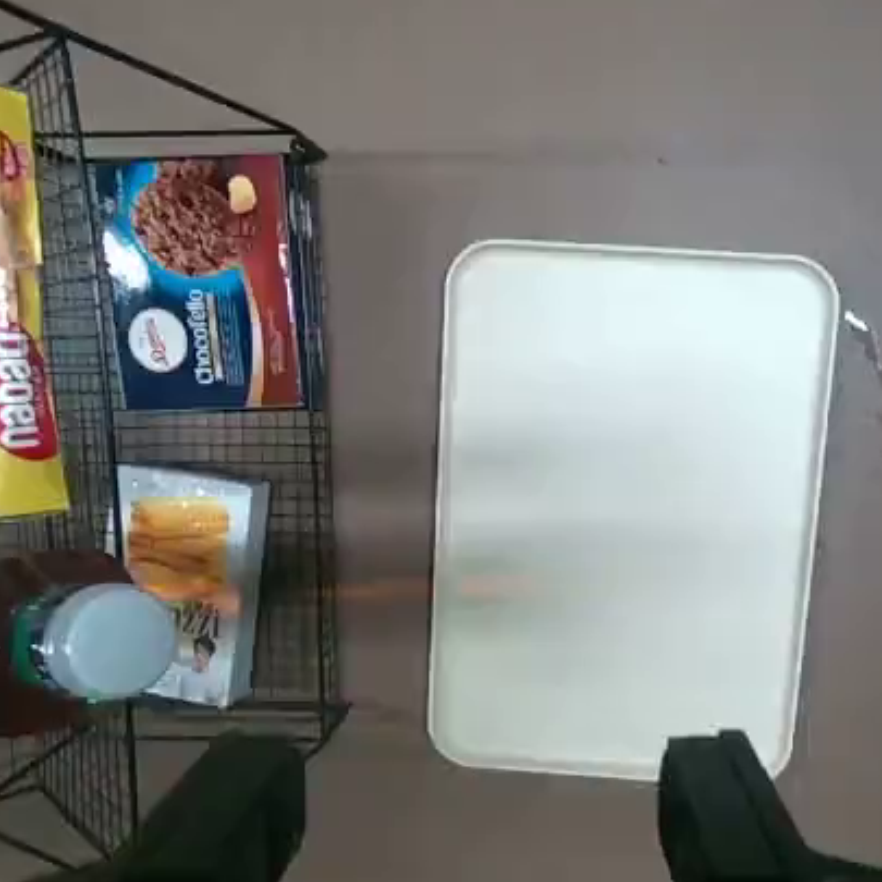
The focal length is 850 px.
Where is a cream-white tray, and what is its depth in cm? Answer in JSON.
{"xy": [628, 499], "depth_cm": 60.0}
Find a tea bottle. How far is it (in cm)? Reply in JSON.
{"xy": [7, 643], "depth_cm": 31.1}
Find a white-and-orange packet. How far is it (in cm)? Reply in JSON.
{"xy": [192, 578], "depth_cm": 57.0}
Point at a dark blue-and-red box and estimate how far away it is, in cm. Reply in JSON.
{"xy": [207, 282], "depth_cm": 53.0}
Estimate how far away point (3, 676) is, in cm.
31.7
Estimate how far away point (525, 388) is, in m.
0.592
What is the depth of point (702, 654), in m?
0.613
